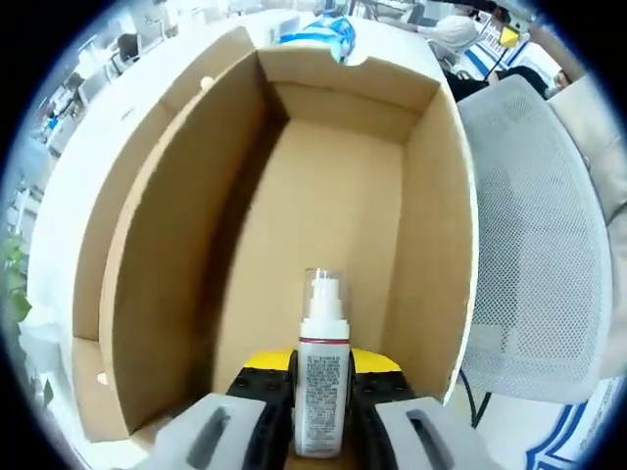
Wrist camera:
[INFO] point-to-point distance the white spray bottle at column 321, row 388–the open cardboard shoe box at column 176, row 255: 113 millimeters
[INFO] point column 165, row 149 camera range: 72 millimeters
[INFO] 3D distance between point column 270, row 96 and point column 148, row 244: 166 millimeters
